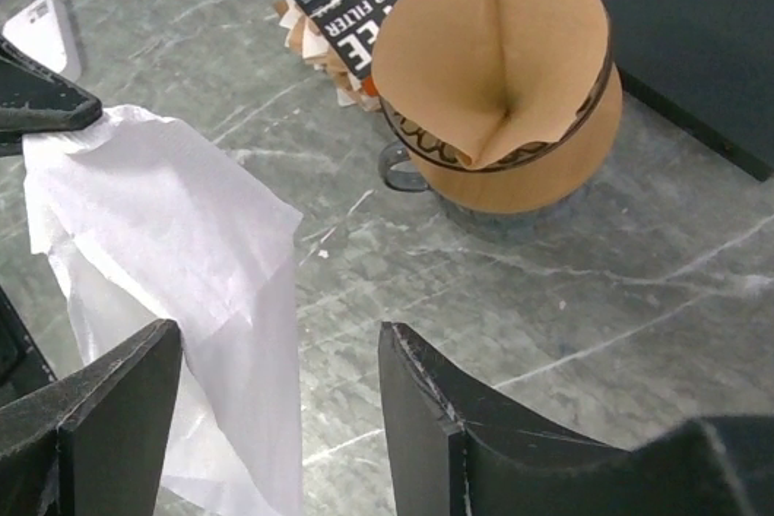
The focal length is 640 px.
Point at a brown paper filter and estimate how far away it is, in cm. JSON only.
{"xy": [495, 79], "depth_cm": 35.3}
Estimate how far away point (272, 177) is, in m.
0.534
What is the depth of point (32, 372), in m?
0.582
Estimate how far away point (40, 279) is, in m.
0.611
